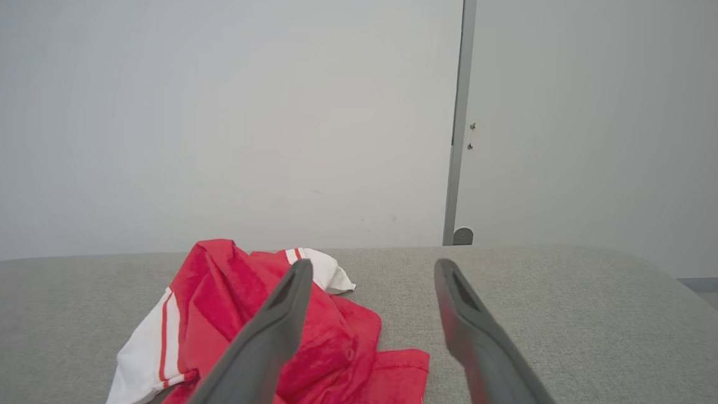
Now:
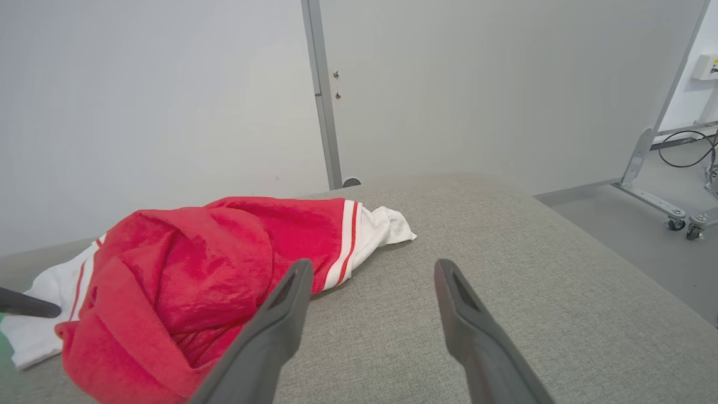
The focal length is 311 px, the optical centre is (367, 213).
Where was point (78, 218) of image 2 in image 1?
[217, 227]
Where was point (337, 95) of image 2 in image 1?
[469, 146]
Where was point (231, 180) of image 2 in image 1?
[351, 215]
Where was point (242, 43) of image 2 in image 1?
[391, 92]
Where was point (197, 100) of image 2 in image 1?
[339, 140]
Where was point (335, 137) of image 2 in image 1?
[458, 187]
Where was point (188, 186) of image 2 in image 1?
[313, 215]
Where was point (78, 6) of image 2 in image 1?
[260, 50]
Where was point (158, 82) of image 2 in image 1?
[310, 121]
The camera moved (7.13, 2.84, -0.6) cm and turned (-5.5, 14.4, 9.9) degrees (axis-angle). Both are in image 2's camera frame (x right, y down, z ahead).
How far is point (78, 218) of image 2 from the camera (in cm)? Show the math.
Match in image 1: (217, 227)
Lens distortion: too large to triangulate
Depth by eye: about 52.1 cm
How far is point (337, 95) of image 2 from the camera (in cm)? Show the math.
Match in image 1: (469, 146)
Lens distortion: small
Without the rotation = (469, 146) rotated by (5.5, -14.4, -9.9) degrees = (374, 108)
Shift in x = 374 - 337 = 37 px
Pixels from centre = 374 - 367 = 7 px
Depth = (focal length * move right - pixels from centre * move ahead) / shift = (311 * 7.13 - 7 * (-0.6)) / 37 = (2217.43 - (-4.2)) / 37 = 2221.63 / 37 = 60.0 cm
